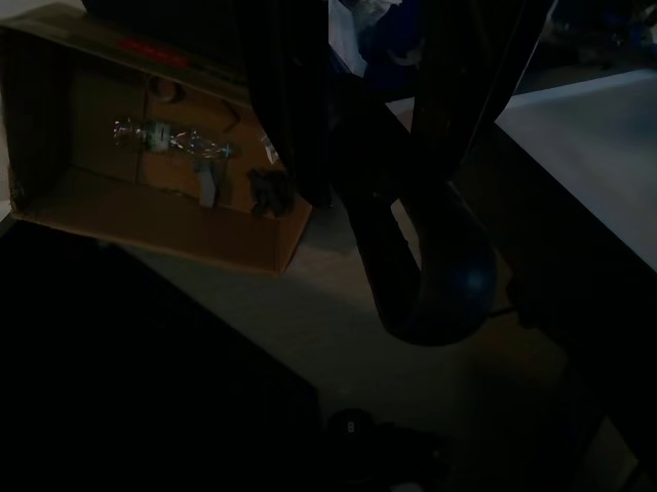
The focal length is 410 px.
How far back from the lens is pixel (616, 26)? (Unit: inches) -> 25.0
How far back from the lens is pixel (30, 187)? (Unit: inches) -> 23.6
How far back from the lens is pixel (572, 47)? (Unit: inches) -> 26.2
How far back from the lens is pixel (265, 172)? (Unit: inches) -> 28.7
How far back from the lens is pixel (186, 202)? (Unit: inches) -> 29.1
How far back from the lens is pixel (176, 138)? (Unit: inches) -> 26.7
